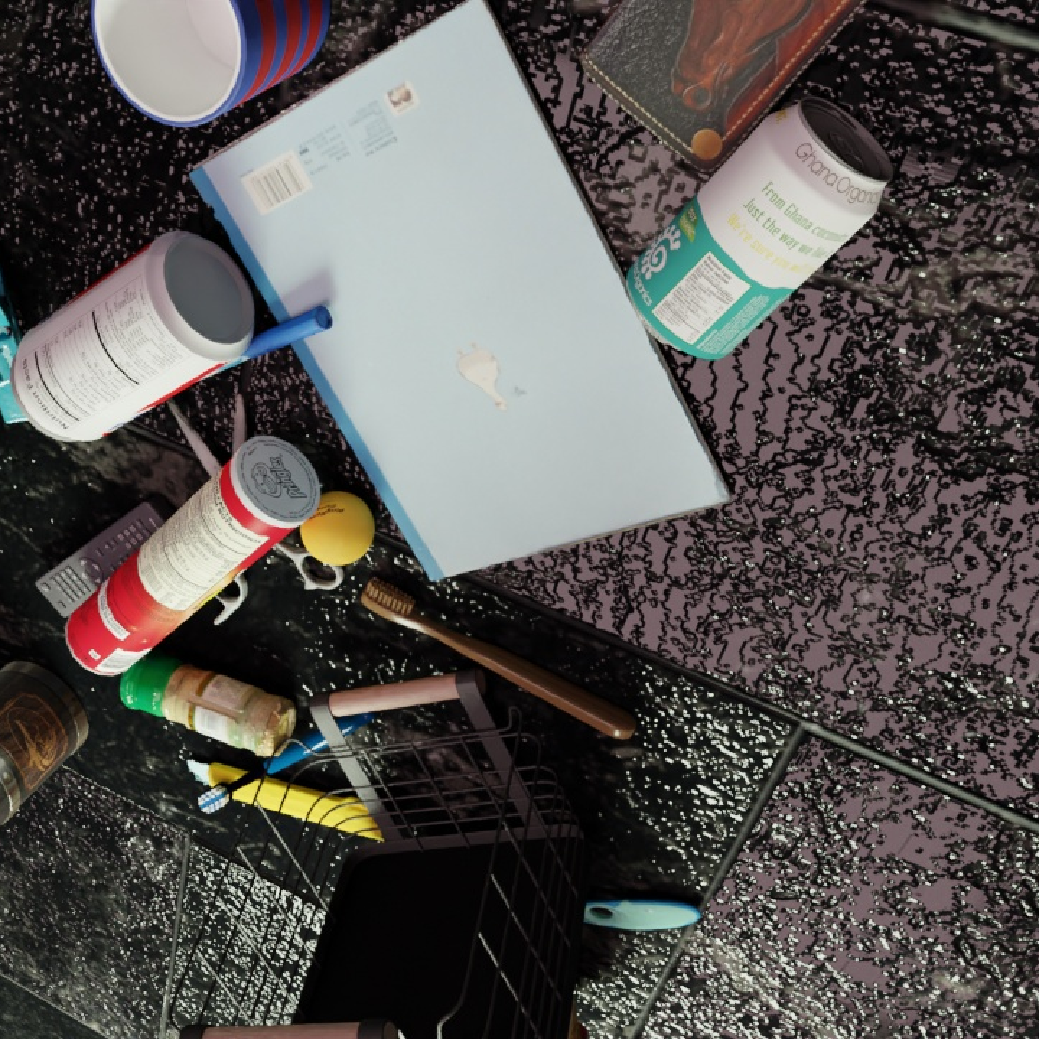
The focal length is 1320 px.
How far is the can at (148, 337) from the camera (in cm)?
69.3
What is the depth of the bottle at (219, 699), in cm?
84.1
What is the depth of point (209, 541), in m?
0.73
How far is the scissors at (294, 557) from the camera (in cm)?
76.8
